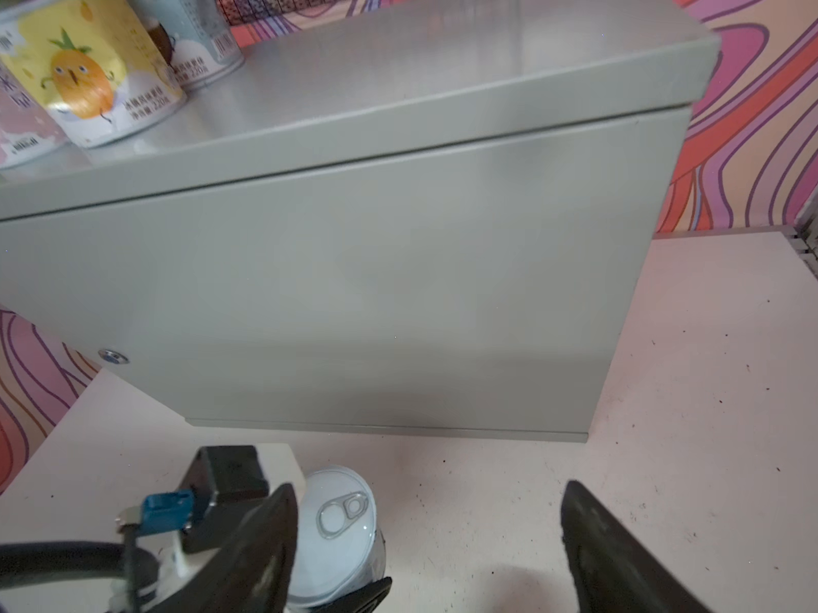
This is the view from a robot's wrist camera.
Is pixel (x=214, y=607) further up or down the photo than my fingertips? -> down
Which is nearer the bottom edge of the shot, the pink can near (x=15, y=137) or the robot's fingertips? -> the robot's fingertips
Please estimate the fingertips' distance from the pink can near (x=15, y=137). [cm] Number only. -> 32.7
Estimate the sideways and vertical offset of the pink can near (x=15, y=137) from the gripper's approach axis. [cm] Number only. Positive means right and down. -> [-25.9, -7.9]
